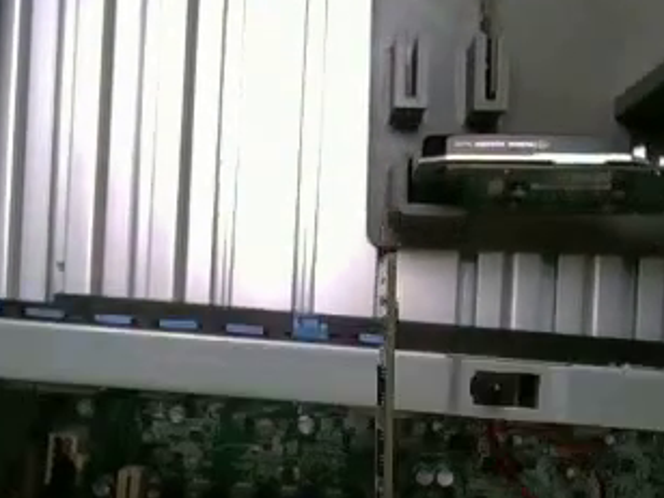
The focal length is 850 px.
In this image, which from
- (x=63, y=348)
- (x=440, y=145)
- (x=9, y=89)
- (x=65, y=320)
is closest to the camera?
(x=63, y=348)

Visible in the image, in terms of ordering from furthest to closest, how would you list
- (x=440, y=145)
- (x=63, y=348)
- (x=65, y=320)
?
(x=65, y=320) > (x=440, y=145) > (x=63, y=348)

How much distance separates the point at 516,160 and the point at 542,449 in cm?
13.8

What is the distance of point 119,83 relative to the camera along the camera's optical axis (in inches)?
16.50

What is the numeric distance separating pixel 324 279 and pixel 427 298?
51 millimetres

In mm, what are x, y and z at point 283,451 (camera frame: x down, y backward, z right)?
(93, -382, -22)

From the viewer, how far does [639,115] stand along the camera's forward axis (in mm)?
406

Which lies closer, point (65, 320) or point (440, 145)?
point (440, 145)

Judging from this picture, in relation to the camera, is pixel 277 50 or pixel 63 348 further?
pixel 277 50

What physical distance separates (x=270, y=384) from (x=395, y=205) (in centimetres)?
15.9

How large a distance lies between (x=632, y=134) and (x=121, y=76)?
0.247 metres

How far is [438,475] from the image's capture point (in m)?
0.375

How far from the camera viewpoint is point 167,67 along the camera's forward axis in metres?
0.422

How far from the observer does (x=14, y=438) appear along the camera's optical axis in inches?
13.38

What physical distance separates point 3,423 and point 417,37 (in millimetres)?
252

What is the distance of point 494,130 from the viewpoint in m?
0.413

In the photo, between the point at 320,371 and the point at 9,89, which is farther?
the point at 9,89

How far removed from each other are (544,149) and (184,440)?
0.200 meters

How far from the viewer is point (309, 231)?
16.30 inches

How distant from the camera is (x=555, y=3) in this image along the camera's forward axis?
0.422m

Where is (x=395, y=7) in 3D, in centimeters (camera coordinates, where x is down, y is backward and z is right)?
(-11.2, -41.6, 3.0)

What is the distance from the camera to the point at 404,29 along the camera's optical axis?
41.2 cm

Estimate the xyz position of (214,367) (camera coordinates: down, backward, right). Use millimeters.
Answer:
(33, -235, -33)
